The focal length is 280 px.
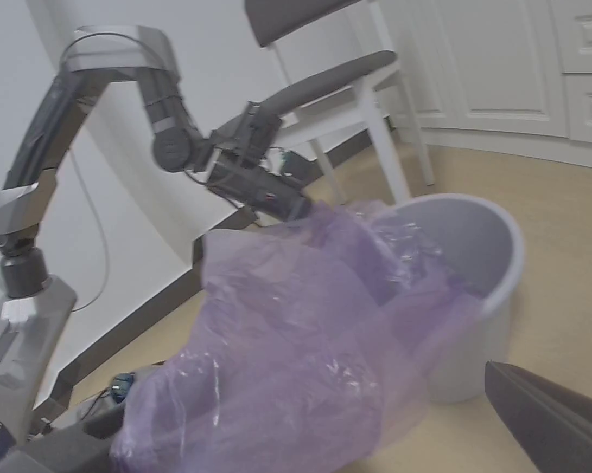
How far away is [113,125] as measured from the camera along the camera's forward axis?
1.046 m

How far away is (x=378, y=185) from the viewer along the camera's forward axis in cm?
100.6

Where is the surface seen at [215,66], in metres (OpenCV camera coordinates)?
(-0.362, -0.703, 1.078)

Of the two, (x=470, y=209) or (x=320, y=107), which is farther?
(x=320, y=107)

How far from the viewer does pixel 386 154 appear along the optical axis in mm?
457

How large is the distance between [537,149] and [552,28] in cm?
36.1

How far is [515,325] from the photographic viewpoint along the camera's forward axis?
1.186ft

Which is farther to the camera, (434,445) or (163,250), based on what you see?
(163,250)

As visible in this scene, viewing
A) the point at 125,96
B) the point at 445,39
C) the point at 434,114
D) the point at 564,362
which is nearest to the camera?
the point at 564,362

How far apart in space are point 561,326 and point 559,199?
1.191 ft

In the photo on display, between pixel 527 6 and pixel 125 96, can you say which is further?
pixel 125 96

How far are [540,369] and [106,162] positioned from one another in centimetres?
123.2

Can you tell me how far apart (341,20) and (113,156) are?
3.827 ft

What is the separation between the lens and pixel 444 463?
0.902 ft

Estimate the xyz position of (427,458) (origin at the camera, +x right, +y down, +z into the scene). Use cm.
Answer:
(16.4, 30.5, 29.3)

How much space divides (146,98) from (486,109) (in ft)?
2.922

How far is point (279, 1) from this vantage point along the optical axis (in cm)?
64.6

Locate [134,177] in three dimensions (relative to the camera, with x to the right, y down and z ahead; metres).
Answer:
(-0.644, -0.222, 1.049)

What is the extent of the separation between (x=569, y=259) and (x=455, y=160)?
0.596 metres

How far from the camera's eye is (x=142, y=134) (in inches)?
43.15

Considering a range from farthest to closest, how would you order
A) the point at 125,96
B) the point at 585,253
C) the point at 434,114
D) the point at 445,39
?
the point at 125,96 > the point at 434,114 > the point at 445,39 > the point at 585,253

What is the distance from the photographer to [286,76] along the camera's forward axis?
2.638 ft

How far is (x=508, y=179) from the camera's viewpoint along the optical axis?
63.7 cm
